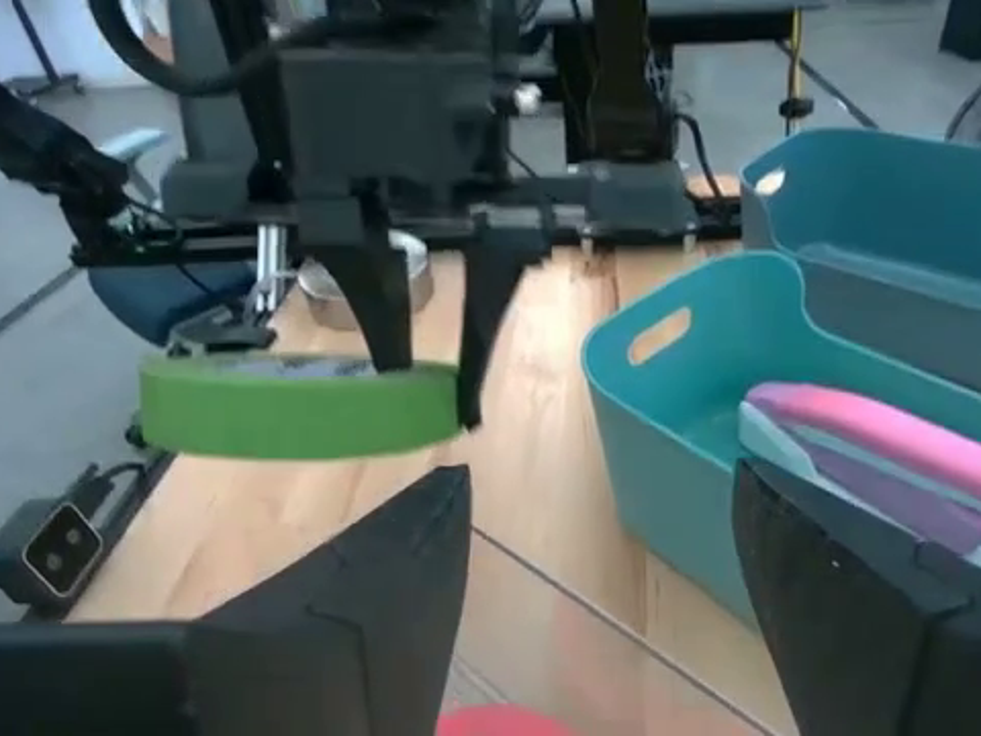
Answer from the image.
the green tape roll seen at x=246, y=405 sideways correction: Left by 11 centimeters.
the pink stapler seen at x=912, y=471 side-to-side offset from the gripper axis: Right by 18 centimeters.
axial distance tip to the green tape roll seen at x=246, y=405: 10 centimeters.
the pink stapler seen at x=912, y=471 approach-axis distance ahead of gripper: 21 centimeters.
